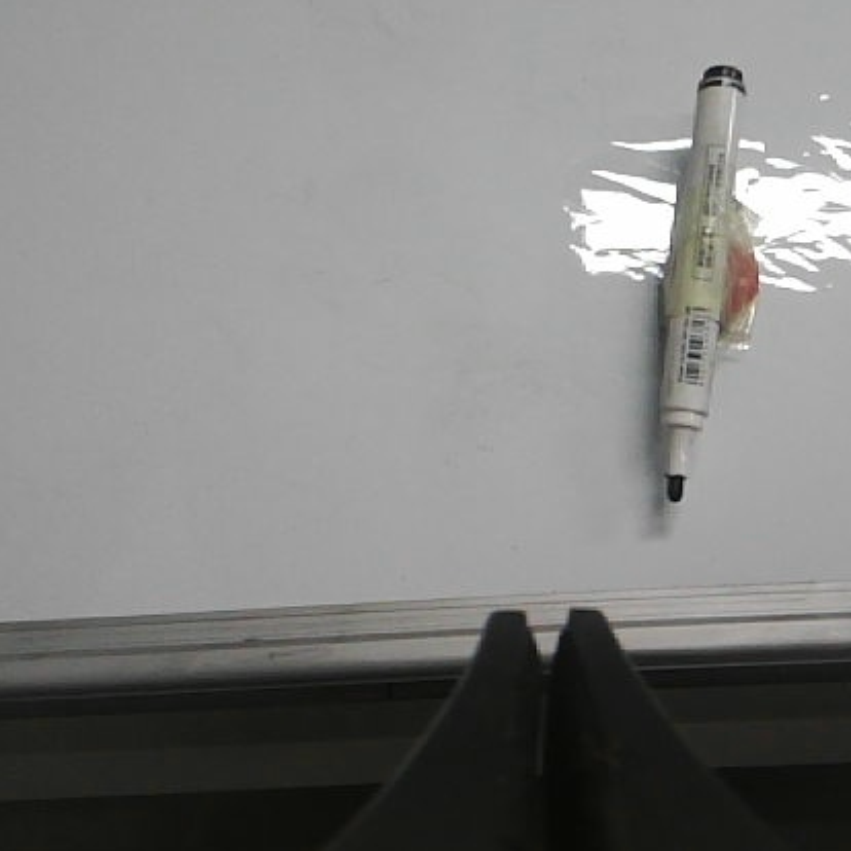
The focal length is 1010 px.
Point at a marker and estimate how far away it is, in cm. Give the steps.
Location: (695, 280)
Edges: (673, 500), (716, 67)
Apparent size = sqrt((716 - 673)^2 + (500 - 67)^2) = 435 px
True size: about 13.6 cm
Distance = focal length * true size / apparent size = 1010 * 13.6 / 435 = 31.6 cm
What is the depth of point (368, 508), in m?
0.302
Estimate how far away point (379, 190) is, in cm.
33.5
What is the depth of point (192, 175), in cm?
33.6
